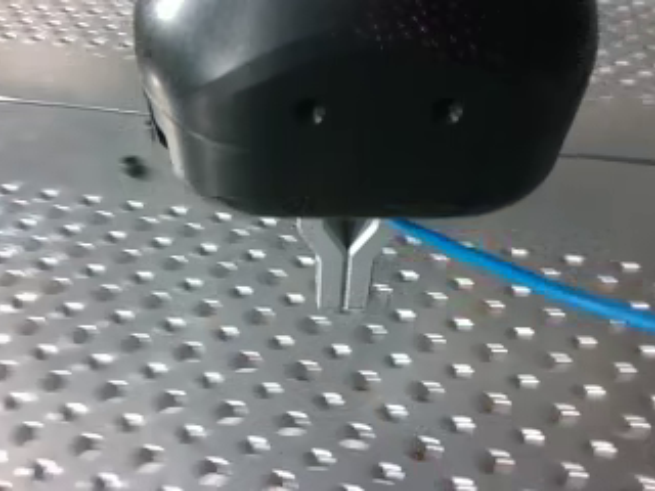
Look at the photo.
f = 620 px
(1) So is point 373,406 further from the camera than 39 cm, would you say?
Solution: nope
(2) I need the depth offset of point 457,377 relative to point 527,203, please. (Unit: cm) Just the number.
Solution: -6.3
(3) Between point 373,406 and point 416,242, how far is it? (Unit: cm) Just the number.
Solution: 7.8
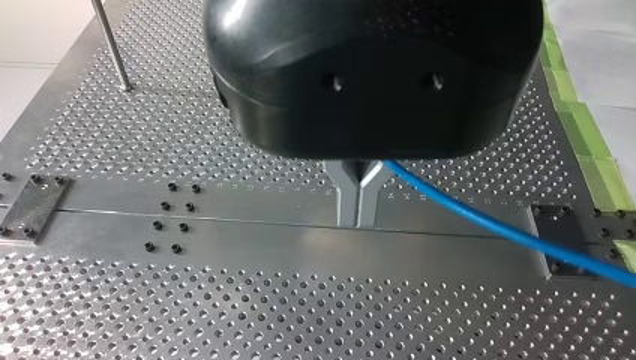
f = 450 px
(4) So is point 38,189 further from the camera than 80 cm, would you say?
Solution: nope
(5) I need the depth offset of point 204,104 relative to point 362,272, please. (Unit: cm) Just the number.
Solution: 18.1
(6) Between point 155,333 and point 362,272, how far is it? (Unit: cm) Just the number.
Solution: 22.2
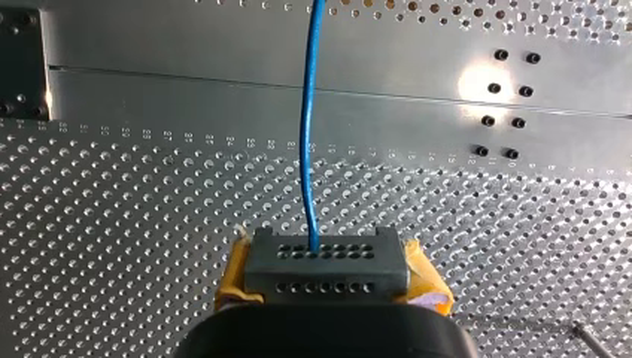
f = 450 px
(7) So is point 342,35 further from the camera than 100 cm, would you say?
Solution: nope
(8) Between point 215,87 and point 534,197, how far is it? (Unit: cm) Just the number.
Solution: 33.7
